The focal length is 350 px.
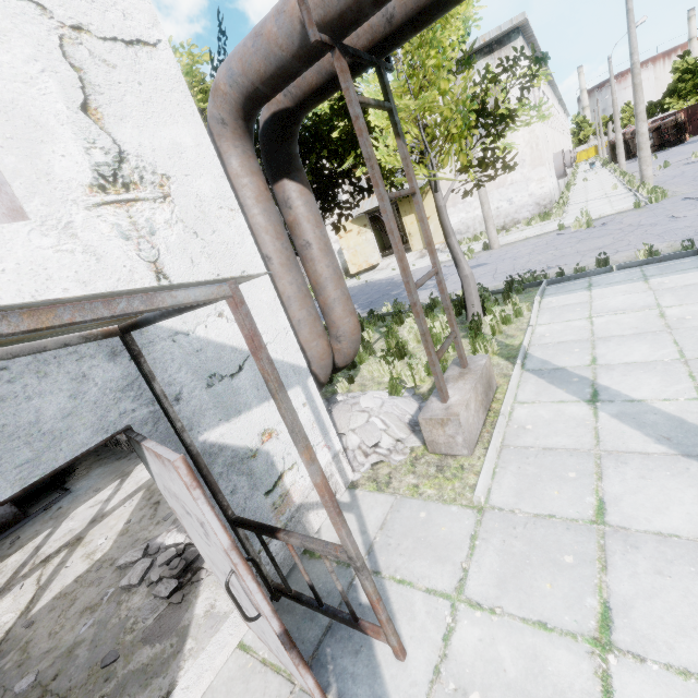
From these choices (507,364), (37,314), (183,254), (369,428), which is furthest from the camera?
(507,364)

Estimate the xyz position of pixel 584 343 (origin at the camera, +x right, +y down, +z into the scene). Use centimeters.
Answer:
(406, -10, 602)

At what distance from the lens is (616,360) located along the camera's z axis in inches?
205

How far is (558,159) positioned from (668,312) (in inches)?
1036

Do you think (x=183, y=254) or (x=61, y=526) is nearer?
(x=183, y=254)

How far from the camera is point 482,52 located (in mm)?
19469

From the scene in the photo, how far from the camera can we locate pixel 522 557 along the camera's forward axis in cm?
304

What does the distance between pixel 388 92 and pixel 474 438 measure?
4520 millimetres

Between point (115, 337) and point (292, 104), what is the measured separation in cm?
397

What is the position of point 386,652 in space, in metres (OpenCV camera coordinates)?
(0.30, 2.38, 2.74)

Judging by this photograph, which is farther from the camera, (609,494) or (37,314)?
(609,494)

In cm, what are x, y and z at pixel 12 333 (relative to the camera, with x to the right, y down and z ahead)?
(-108, -5, 112)

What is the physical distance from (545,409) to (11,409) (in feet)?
18.0

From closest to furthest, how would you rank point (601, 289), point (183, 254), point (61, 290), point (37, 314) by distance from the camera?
point (37, 314) < point (61, 290) < point (183, 254) < point (601, 289)

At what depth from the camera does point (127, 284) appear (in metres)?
2.84

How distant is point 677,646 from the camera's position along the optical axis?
2197mm

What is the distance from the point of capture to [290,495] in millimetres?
3938

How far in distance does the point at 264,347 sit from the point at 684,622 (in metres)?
3.24

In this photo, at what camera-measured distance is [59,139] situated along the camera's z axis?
2588mm

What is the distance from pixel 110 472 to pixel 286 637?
300 inches

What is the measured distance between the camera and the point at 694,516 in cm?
286

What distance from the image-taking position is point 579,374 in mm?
5219

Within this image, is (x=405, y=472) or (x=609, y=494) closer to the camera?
(x=609, y=494)
